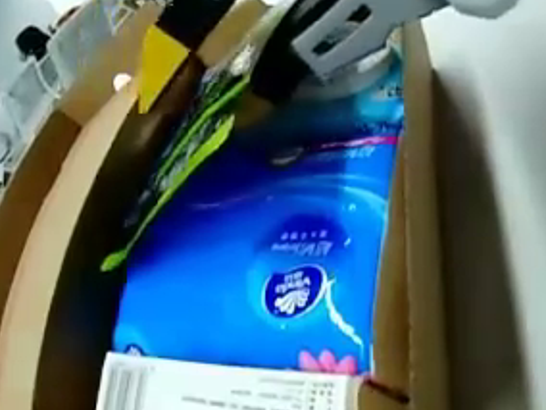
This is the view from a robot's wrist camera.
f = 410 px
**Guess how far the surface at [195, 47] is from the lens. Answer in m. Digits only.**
0.161

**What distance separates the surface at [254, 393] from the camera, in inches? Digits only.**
4.5

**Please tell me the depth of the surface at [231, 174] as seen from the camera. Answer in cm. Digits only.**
18.7

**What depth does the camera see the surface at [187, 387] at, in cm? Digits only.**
12.9

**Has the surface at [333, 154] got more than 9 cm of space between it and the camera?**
Yep

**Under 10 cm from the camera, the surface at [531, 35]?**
Nope

